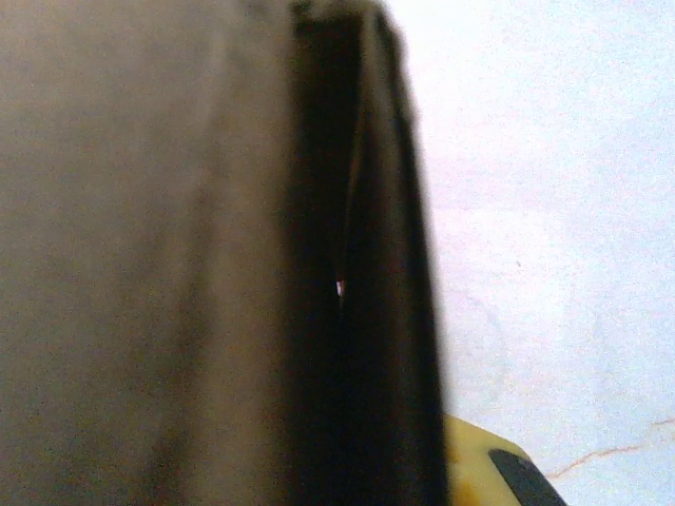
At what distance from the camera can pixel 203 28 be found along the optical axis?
0.755 feet

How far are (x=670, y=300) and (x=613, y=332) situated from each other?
0.03 m

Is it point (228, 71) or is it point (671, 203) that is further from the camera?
point (228, 71)

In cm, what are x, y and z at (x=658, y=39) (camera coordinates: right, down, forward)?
(14.7, -9.7, 18.8)

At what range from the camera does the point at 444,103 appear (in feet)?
0.66

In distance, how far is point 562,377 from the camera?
0.18 meters

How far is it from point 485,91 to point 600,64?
53 mm

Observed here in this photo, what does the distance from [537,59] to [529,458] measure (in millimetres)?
182

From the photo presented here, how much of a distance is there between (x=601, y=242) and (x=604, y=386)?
63 mm

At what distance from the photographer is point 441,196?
196 millimetres

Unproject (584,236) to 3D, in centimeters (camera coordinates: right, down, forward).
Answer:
(11.2, -0.7, 18.5)

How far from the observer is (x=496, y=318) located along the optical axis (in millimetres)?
187

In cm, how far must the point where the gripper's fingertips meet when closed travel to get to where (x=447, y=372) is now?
10.9

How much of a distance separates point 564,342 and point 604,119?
0.338 ft

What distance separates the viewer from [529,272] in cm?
18.7

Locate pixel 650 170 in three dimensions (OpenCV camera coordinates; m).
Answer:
(0.140, -0.037, 0.183)

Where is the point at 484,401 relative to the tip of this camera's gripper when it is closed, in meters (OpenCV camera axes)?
(0.066, 0.033, 0.091)

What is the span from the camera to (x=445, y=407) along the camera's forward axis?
187mm

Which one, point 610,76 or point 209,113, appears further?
point 209,113

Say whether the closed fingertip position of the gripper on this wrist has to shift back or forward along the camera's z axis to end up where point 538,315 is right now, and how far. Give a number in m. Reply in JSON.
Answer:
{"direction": "forward", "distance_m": 0.091}

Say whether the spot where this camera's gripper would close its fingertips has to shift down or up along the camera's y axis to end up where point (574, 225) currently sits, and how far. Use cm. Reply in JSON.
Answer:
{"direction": "up", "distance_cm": 4.6}

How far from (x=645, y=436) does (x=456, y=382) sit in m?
0.08

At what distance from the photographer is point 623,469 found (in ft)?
0.57

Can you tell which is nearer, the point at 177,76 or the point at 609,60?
the point at 609,60

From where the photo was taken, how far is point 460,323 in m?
0.19
